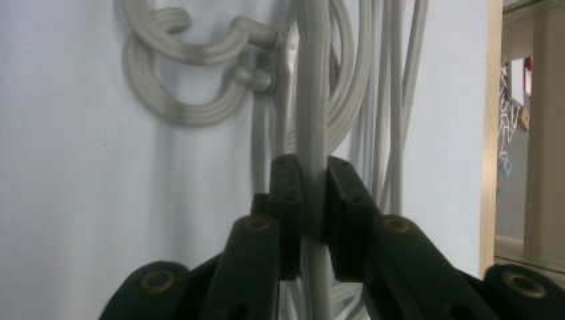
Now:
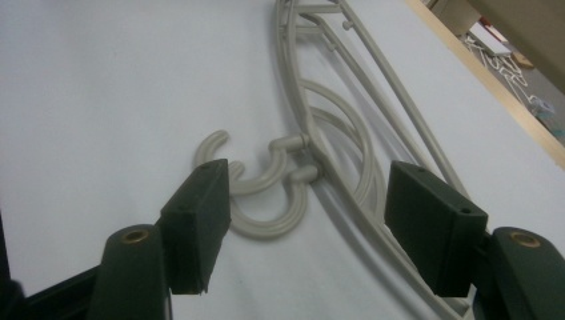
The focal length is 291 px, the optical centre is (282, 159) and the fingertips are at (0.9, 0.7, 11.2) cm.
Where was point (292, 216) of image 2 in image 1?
[211, 112]
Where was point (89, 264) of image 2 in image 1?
out of view
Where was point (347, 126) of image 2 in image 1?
[333, 55]
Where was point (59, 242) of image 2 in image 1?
out of view
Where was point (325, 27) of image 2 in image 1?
out of view
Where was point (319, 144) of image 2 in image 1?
[290, 55]
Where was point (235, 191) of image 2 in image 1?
[160, 46]
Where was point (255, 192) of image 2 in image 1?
[185, 61]
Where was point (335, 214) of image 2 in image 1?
[259, 136]
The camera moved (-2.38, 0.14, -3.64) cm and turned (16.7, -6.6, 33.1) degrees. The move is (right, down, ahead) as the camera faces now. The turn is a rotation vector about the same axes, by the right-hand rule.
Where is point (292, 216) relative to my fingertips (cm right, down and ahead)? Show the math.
Match in image 1: (211, 112)
Lens distortion: small
Corrected for the turn = (211, 112) rotated by (-16.7, 6.6, -33.1) degrees = (253, 230)
Shift in x = 253 - 292 = -39 px
Pixels from centre = 253 - 282 = -29 px
Depth = (focal length * move right - pixels from centre * move ahead) / shift = (291 * (-2.38) - (-29) * (-3.64)) / (-39) = (-692.58 - 105.56) / (-39) = -798.14 / (-39) = 20.5 cm
Right of the camera = (x - centre x) * depth / focal length = (292 - 282) * 20.5 / 291 = 0.7 cm
Down from the camera = (y - centre y) * depth / focal length = (216 - 159) * 20.5 / 291 = 4.0 cm
Offset = (right, down, depth) - fingertips = (0.7, 4.0, 20.5) - (0.9, 0.7, 11.2) = (-0.2, 3.3, 9.3) cm
If I closed now, would that point be between the fingertips? no
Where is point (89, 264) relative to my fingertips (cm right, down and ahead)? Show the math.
Match in image 1: out of view, so can't triangulate
Depth ~ 15.9 cm
Right of the camera = (x - centre x) * depth / focal length = (89 - 282) * 15.9 / 291 = -10.5 cm
Down from the camera = (y - centre y) * depth / focal length = (264 - 159) * 15.9 / 291 = 5.7 cm
Offset = (right, down, depth) - fingertips = (-10.5, 5.7, 15.9) - (0.9, 0.7, 11.2) = (-11.4, 5.0, 4.7) cm
If I closed now, would that point be between the fingertips? no
